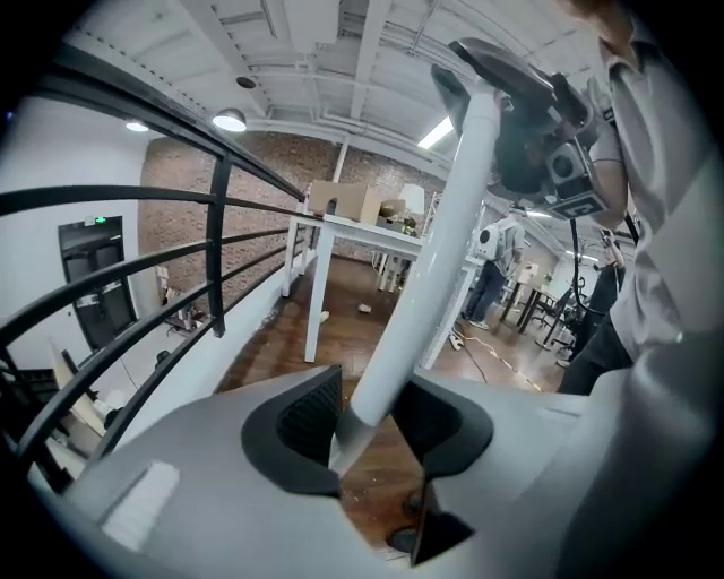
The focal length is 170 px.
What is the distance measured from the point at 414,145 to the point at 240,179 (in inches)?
142.52

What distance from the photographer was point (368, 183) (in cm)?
326.6

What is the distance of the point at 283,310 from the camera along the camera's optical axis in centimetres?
131.2

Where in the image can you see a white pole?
[424,271]

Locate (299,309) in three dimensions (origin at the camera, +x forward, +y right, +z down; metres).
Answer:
(1.394, -0.538, 0.198)

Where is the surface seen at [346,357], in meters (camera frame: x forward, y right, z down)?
(1.010, -0.098, 0.448)

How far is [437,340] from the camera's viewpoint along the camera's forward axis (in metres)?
0.982

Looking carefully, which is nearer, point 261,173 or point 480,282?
point 261,173

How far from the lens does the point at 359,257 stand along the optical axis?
3.817 metres

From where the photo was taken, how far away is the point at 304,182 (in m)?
3.098

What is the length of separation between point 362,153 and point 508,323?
14.227 ft

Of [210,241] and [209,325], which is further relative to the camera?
[209,325]

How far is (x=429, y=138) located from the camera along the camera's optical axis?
79.52 inches

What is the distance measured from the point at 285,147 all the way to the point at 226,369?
13.069ft

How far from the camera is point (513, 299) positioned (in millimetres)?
2452

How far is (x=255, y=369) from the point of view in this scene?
2.410 feet

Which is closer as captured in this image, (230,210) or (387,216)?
(387,216)

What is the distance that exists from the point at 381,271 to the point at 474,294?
173.7 cm
